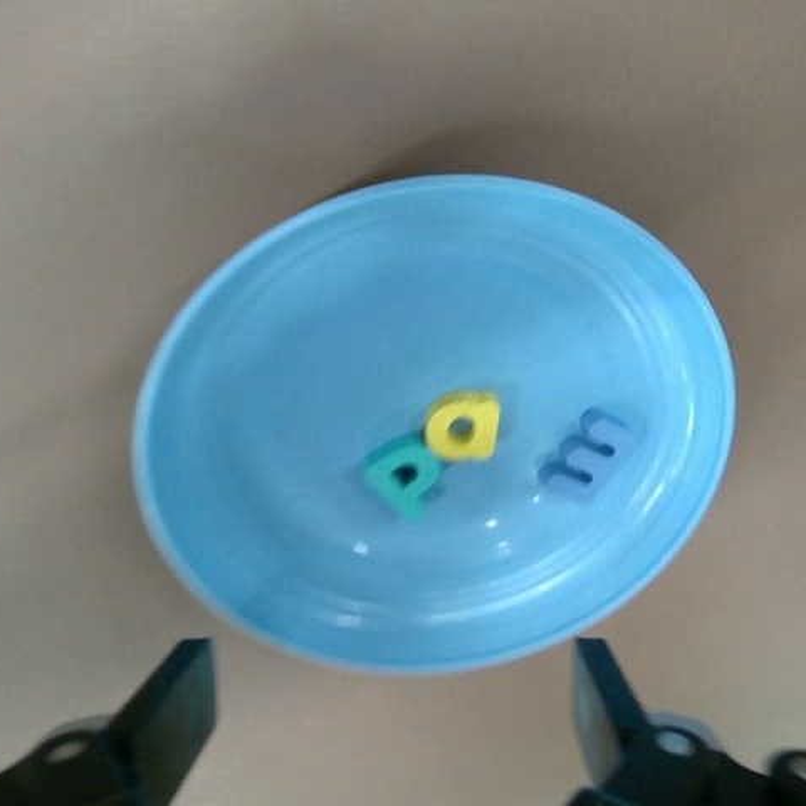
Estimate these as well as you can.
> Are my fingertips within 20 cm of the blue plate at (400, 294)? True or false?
true
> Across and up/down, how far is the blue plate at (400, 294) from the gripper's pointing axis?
0.1 cm left; 9.5 cm up
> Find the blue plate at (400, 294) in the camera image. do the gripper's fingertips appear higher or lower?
lower
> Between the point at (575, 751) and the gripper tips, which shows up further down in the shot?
the point at (575, 751)
